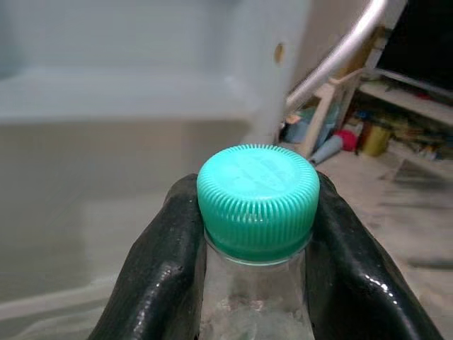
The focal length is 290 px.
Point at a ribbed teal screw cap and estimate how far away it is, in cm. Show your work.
Position in the image: (258, 190)
Edges: (199, 203), (317, 203)
Span in the image = 317 − 199 = 118 px
Actual span ≈ 2.9 cm
Depth = focal length × actual span ÷ span in the image = 290 × 2.9 ÷ 118 = 7.1 cm
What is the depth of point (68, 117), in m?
0.209
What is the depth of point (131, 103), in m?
0.227
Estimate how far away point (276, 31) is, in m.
0.238
